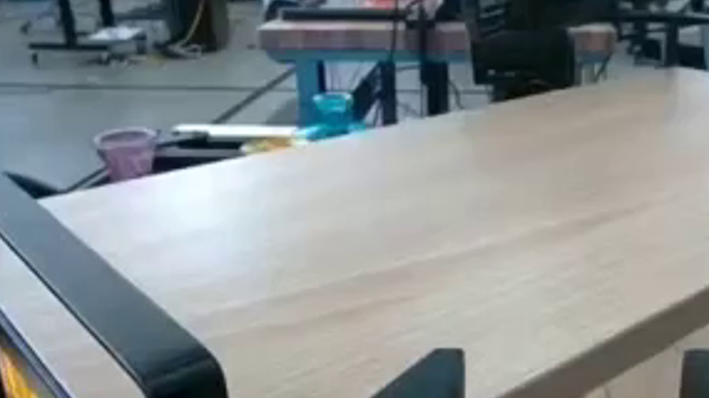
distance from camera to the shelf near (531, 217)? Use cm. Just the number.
25.7
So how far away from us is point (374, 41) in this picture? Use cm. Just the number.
175.5
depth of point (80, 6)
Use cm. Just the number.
641.0
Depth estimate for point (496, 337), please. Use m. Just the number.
0.187
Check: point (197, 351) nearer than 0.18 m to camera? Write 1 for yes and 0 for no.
1
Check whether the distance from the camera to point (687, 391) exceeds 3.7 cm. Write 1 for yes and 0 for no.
1
